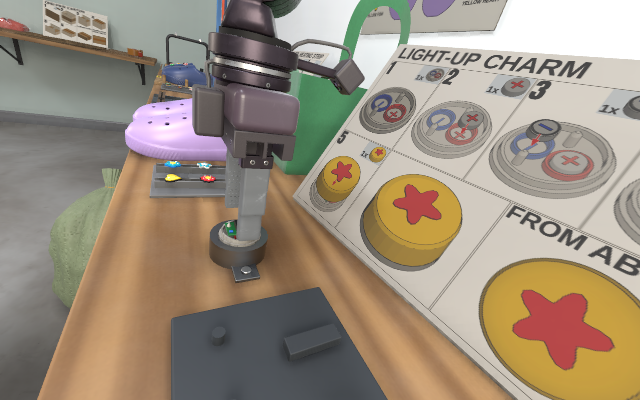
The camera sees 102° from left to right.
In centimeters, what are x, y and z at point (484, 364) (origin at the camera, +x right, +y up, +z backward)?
(13.8, -13.8, -21.7)

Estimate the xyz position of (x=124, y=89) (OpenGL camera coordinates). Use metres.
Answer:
(-2.025, 1.144, -2.684)

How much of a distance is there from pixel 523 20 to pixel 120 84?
11.074 ft

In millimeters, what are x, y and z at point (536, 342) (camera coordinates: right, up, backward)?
(170, -112, -204)

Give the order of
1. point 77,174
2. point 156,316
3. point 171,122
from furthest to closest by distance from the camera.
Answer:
point 77,174 → point 171,122 → point 156,316

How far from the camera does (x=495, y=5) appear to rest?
1.488 ft

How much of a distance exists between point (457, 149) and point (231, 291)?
0.931 feet

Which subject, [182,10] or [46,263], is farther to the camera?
[182,10]

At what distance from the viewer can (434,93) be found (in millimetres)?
343

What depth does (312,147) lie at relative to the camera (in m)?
0.525

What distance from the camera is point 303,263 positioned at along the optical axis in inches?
11.58

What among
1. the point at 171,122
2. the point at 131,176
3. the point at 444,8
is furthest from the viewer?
the point at 444,8

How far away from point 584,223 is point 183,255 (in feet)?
1.187

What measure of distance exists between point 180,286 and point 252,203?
0.099m

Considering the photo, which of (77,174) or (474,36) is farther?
(77,174)

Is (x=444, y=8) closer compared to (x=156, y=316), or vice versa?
(x=156, y=316)

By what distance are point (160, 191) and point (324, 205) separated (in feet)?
0.749

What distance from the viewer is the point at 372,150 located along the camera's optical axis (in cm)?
36.9

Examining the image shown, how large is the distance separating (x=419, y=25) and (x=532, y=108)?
446 mm

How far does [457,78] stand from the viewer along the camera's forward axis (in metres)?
0.331

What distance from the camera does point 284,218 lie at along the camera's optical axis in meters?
0.373

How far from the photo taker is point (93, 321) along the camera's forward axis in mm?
187

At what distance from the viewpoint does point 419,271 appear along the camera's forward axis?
0.896 feet
